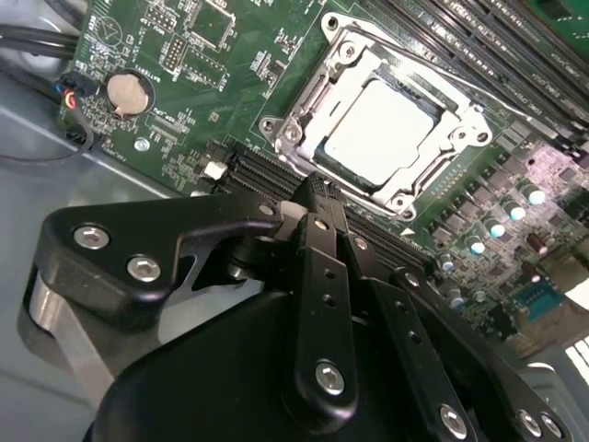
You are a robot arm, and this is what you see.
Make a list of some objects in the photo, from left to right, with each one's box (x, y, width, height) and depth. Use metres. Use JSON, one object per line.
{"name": "black cable", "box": [0, 107, 94, 59], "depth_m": 0.170}
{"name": "black cable", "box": [0, 24, 78, 22], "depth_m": 0.177}
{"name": "black cable", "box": [0, 37, 75, 23], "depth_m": 0.181}
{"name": "black cable", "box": [0, 60, 61, 45], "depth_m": 0.196}
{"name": "green motherboard", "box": [73, 0, 516, 322], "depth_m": 0.174}
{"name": "black RAM slot", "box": [387, 1, 196, 133], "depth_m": 0.173}
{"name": "black RAM slot", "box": [433, 0, 156, 122], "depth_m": 0.157}
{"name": "silver capacitor", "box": [438, 253, 18, 20], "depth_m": 0.220}
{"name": "silver capacitor", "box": [446, 287, 20, 23], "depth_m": 0.232}
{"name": "black RAM slot", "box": [464, 0, 125, 89], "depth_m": 0.153}
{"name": "silver capacitor", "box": [521, 184, 26, 21], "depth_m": 0.191}

